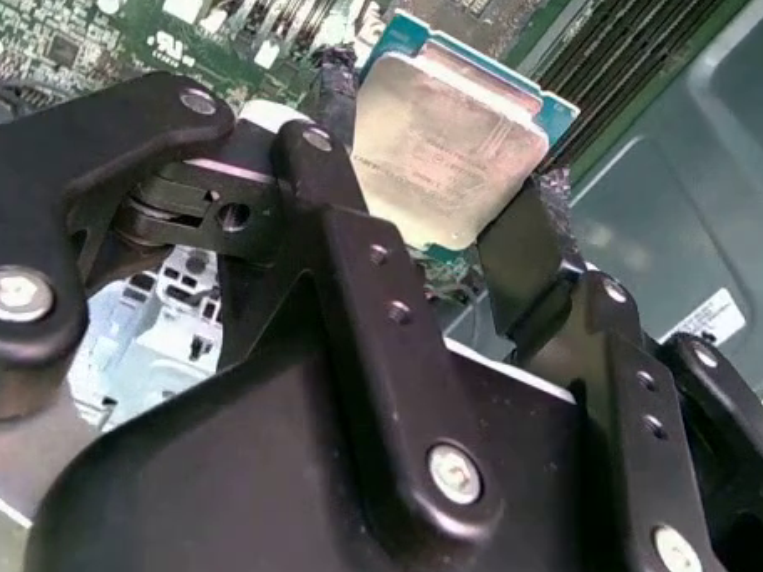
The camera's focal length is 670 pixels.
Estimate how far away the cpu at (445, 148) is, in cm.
15.0
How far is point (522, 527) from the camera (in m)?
0.068
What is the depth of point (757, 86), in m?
0.235
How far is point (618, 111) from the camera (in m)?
0.278
